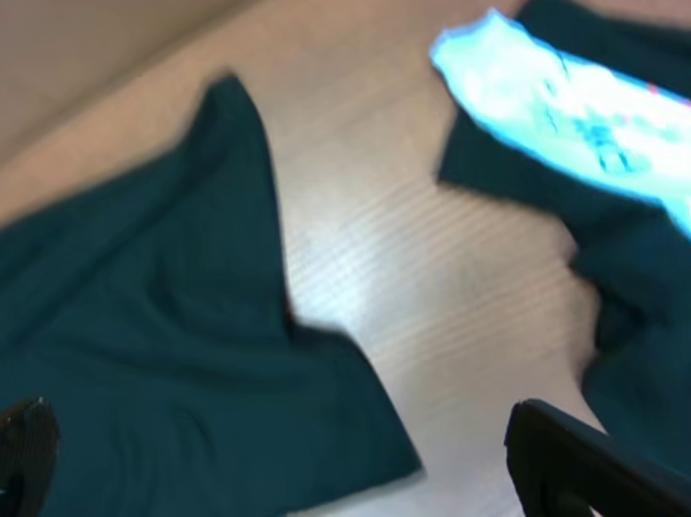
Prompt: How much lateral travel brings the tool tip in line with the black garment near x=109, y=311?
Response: Left: 0.180 metres.

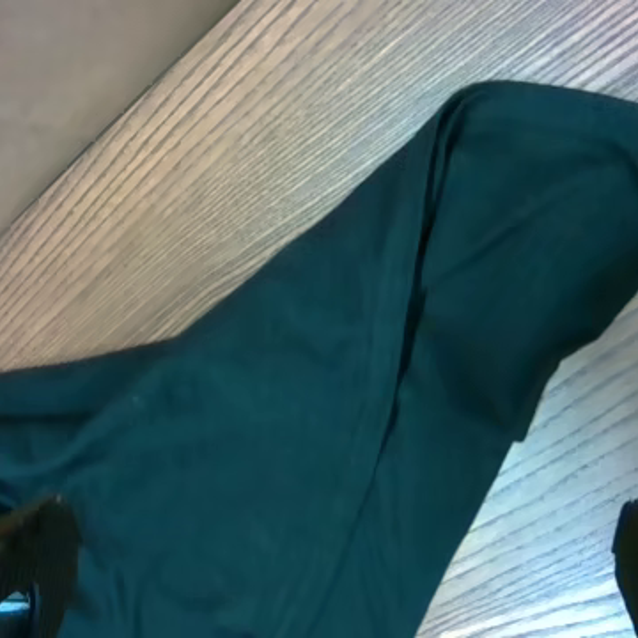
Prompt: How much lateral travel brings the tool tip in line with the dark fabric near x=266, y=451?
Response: Left: 0.050 metres.

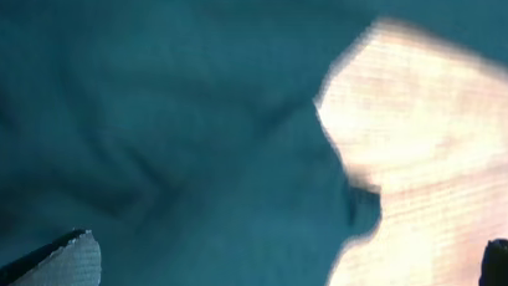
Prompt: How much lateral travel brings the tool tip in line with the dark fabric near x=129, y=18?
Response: Left: 0.072 metres.

